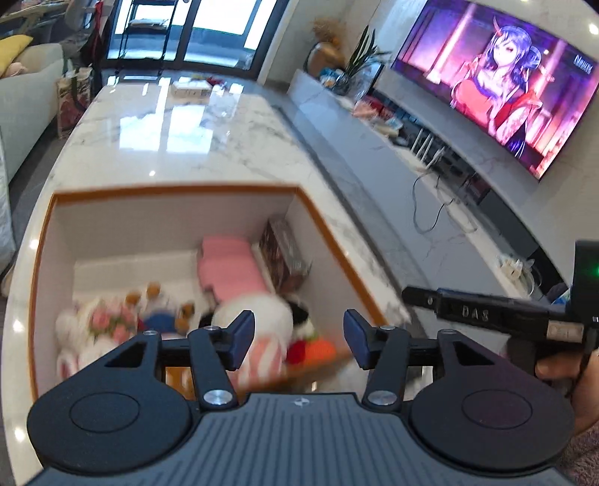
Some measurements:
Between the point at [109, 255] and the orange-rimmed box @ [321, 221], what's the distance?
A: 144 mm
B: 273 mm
B

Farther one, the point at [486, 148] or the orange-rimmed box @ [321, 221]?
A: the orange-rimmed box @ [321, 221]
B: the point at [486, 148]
B

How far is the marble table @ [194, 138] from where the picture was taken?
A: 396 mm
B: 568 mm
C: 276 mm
B

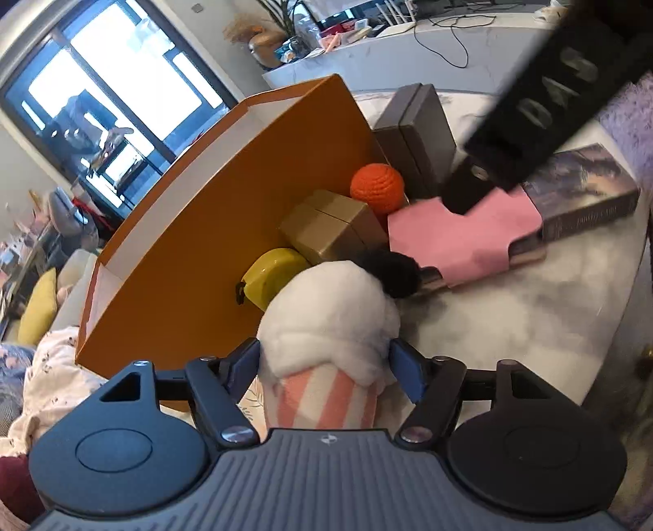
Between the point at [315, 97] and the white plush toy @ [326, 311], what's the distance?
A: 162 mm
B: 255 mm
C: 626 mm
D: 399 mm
A

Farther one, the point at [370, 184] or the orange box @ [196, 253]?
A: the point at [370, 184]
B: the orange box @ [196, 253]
A

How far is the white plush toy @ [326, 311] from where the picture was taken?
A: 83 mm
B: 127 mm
B

